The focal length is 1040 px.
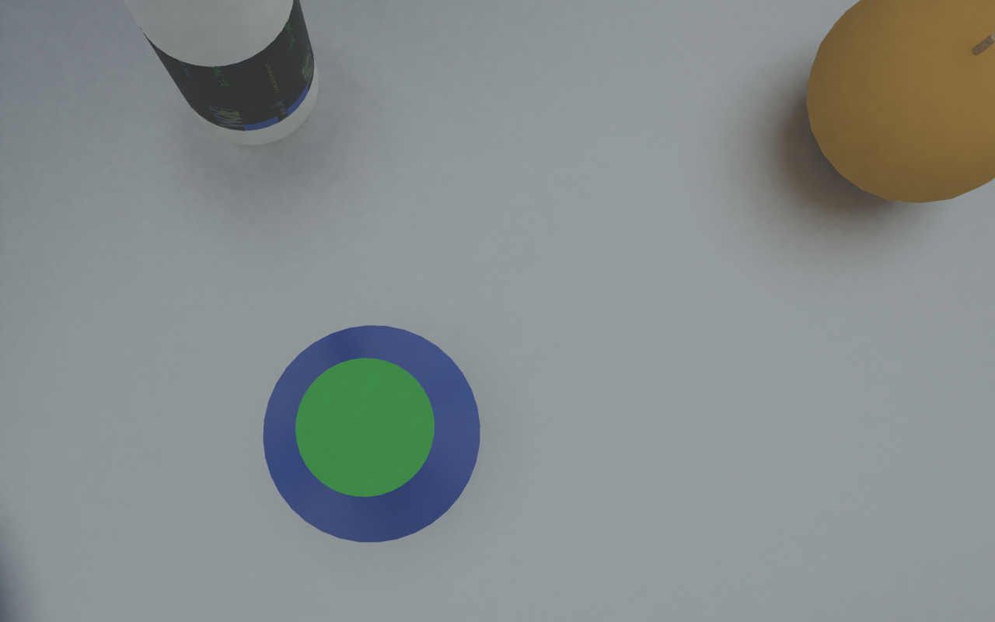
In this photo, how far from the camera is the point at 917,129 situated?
0.302m

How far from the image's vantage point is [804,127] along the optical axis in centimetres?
35.9

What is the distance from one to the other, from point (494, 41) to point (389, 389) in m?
0.171

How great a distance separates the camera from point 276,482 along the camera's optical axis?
0.833ft

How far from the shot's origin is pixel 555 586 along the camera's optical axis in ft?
1.082

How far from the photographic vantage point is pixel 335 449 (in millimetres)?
224

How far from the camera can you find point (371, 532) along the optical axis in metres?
0.251

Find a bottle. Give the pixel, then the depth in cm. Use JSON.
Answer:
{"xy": [371, 434], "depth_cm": 22.5}

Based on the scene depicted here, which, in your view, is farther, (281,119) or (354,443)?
(281,119)

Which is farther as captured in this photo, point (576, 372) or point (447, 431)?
point (576, 372)

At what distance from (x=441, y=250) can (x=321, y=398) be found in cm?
12.6

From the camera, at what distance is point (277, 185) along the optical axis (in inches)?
13.50

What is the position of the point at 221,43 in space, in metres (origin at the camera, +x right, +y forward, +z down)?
(-0.071, 0.265, -0.068)

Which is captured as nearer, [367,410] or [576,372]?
[367,410]

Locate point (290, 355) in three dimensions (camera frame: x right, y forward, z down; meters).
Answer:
(-0.067, 0.335, 0.014)

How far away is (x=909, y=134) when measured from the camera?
30.4 centimetres

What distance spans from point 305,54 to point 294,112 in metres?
0.025

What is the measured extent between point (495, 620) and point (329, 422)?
0.131 meters
